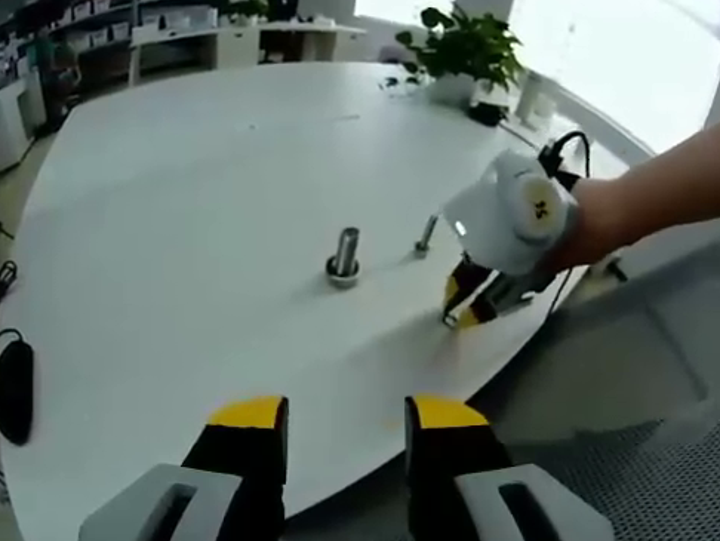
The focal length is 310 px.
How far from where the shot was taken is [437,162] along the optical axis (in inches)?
22.99

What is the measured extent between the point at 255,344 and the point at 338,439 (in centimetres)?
11.4

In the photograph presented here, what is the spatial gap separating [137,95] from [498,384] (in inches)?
44.14

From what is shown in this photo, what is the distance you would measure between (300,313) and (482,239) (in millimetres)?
192

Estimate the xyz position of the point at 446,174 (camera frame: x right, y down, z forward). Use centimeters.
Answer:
(16.4, -17.9, 55.5)

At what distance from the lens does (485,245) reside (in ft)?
0.593

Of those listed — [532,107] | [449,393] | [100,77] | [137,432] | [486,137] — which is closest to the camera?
[137,432]

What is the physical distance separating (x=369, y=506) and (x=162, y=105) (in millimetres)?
900

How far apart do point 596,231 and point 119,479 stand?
0.419 m

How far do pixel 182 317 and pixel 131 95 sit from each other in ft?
2.898

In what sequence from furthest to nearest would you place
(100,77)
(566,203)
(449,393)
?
(100,77) > (449,393) > (566,203)

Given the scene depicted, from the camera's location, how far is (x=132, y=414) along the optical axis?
0.651ft

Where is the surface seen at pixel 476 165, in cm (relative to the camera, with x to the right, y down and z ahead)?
(25.3, -22.3, 61.7)

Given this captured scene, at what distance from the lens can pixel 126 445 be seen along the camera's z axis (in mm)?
179

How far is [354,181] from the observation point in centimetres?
48.0

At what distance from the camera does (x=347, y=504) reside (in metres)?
0.198

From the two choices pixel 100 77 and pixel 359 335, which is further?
pixel 100 77

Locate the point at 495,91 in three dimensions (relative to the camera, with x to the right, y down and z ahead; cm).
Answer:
(51.1, -65.1, 94.5)

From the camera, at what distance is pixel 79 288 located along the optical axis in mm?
258

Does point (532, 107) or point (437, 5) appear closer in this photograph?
point (532, 107)

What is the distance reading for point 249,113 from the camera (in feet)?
2.007

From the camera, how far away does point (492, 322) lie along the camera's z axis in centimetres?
34.0

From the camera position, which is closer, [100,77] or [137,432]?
[137,432]
